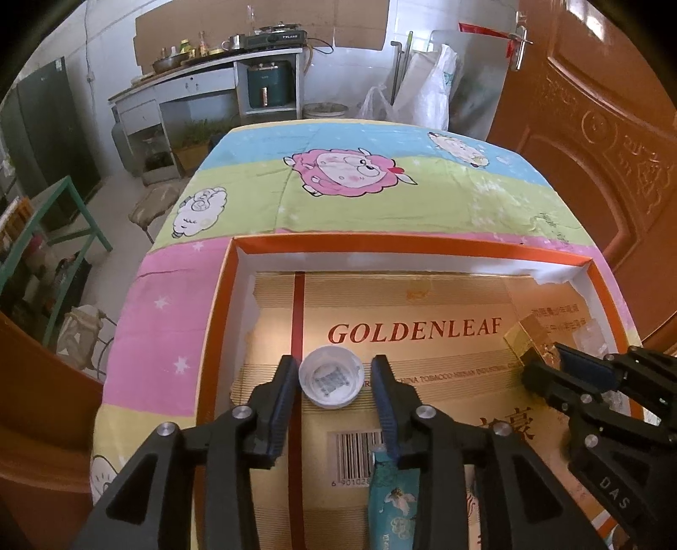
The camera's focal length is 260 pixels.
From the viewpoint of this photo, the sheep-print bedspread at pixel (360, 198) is 21.6 cm away.
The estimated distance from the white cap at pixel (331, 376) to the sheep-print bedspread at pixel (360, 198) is 15.9 cm.
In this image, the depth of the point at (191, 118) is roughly 124.1 cm.
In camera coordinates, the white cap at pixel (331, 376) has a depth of 11.8 cm.
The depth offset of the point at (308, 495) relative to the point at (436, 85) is -72.6 cm.
